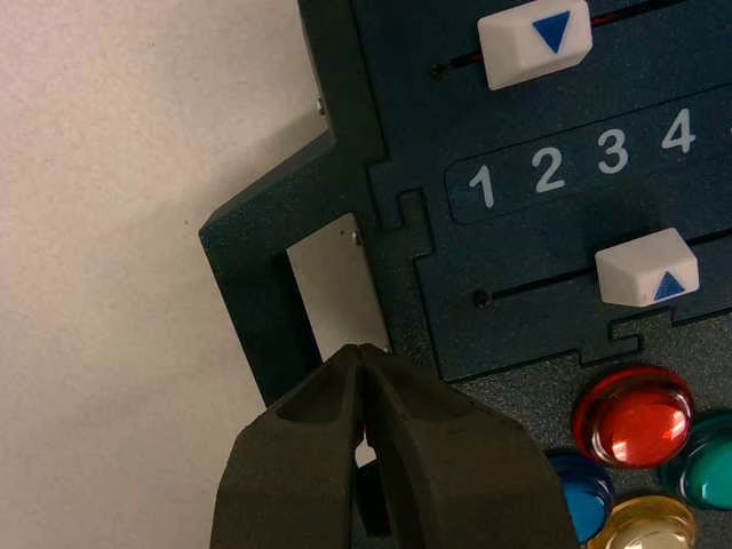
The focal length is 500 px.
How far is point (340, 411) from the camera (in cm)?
9.4
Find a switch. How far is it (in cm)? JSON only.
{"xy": [647, 268], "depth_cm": 10.4}
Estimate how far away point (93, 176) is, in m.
0.193
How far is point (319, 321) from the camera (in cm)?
22.1
